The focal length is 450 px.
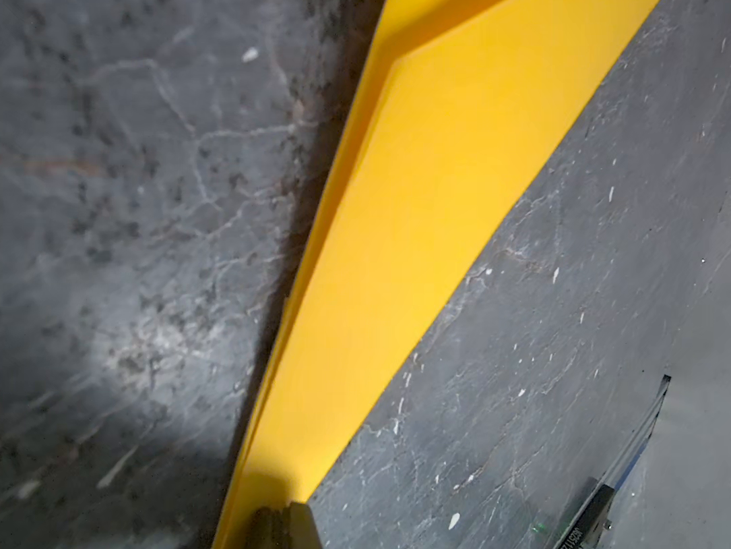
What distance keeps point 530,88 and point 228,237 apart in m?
0.08

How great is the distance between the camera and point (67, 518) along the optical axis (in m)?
0.06

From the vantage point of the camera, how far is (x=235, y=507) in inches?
3.27

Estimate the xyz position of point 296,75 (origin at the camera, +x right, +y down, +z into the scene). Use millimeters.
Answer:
(-11, -29, 69)

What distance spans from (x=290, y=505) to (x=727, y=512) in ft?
2.35

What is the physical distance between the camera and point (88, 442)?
5.8cm

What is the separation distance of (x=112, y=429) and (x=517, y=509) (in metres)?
0.24

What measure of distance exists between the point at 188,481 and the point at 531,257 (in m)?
0.13

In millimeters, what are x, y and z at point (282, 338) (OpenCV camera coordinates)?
(-15, 11, 80)

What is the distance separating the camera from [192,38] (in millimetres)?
55

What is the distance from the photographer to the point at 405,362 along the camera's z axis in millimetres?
121

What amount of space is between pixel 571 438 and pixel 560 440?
0.088ft

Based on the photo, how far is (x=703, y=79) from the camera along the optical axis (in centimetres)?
28.6

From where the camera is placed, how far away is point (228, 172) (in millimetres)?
64

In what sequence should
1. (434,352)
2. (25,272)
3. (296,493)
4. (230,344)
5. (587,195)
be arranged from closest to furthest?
(25,272)
(230,344)
(296,493)
(434,352)
(587,195)

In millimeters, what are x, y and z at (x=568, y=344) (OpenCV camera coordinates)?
(92, 31, 234)

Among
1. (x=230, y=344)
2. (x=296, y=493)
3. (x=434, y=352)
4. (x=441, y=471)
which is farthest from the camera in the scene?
(x=441, y=471)

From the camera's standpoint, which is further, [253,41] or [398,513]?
[398,513]

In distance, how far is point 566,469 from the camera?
0.32m

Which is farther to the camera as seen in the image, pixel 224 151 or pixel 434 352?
pixel 434 352

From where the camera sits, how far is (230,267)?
0.227 feet

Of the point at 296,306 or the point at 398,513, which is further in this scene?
the point at 398,513
